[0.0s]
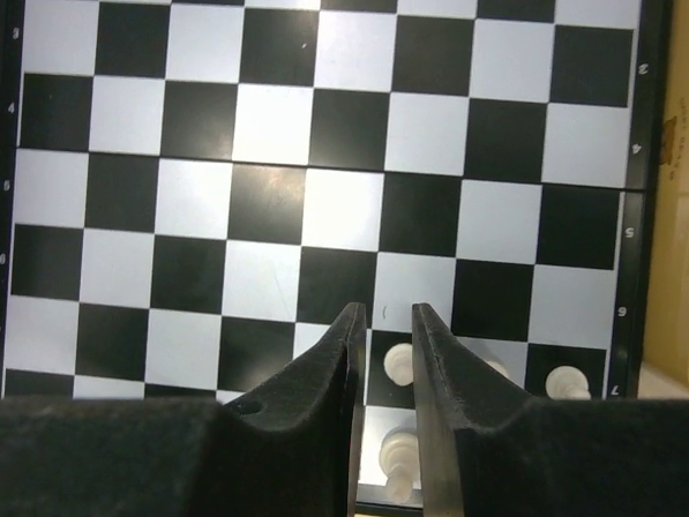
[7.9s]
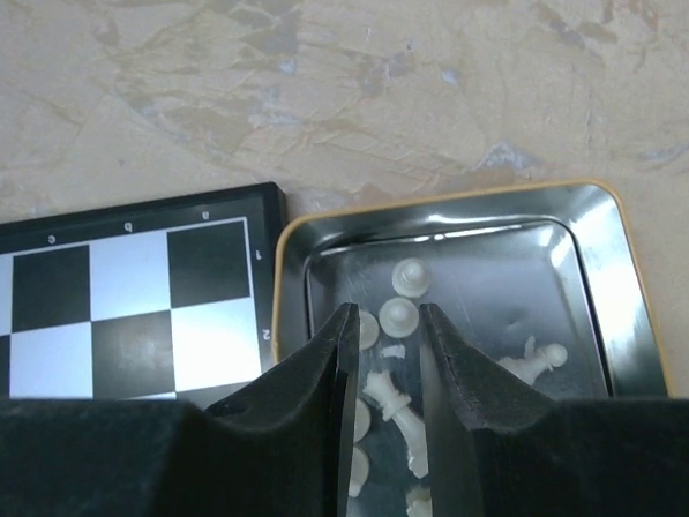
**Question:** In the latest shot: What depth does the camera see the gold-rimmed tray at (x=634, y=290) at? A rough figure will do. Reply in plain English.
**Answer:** 150 mm or so.

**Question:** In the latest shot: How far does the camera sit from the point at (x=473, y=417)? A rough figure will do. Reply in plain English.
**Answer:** Its depth is about 65 mm.

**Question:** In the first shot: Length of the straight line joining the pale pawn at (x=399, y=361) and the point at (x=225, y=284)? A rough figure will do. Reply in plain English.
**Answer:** Just about 79 mm.

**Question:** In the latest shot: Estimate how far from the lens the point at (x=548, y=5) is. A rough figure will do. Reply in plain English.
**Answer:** Somewhere near 230 mm.

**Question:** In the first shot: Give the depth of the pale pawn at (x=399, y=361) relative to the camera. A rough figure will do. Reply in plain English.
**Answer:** It's about 199 mm away.

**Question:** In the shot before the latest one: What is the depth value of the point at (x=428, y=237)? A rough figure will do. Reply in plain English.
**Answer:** Somewhere near 200 mm.

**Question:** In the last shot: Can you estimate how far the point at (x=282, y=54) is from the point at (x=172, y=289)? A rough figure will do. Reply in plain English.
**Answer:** It's about 120 mm.

